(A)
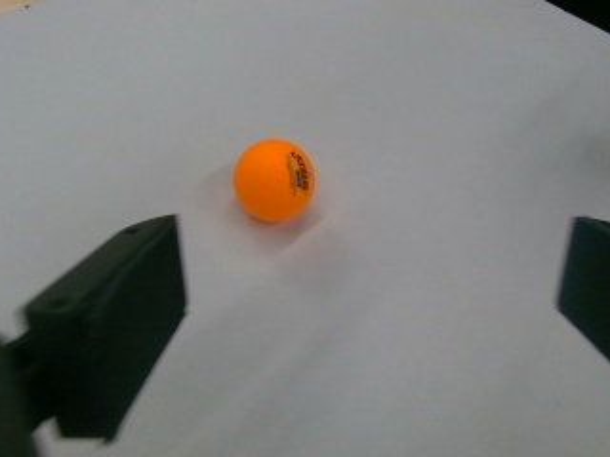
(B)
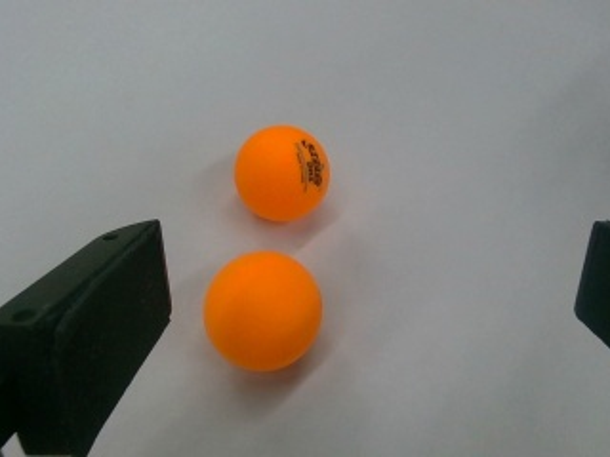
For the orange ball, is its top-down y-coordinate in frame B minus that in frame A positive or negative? Positive
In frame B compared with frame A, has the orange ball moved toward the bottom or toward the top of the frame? Toward the bottom
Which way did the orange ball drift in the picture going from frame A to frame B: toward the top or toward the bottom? Toward the bottom
